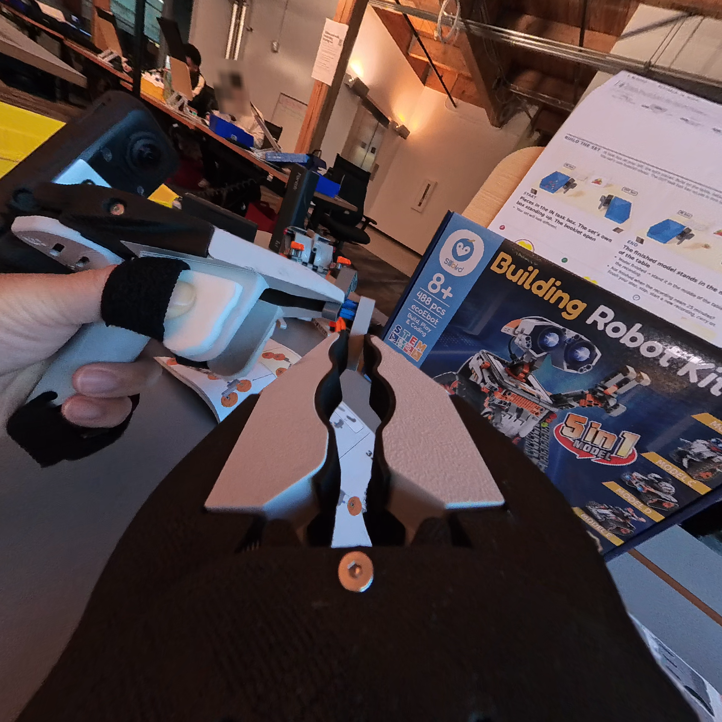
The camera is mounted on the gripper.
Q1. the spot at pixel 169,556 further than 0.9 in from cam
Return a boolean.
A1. true

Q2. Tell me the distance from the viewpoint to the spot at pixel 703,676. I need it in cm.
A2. 26.0 cm

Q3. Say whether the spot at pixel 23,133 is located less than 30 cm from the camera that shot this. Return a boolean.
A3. false

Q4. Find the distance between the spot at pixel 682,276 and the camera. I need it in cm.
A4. 33.2 cm

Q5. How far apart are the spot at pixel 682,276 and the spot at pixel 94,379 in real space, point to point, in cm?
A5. 51.9 cm

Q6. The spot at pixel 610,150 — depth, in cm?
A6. 36.2 cm

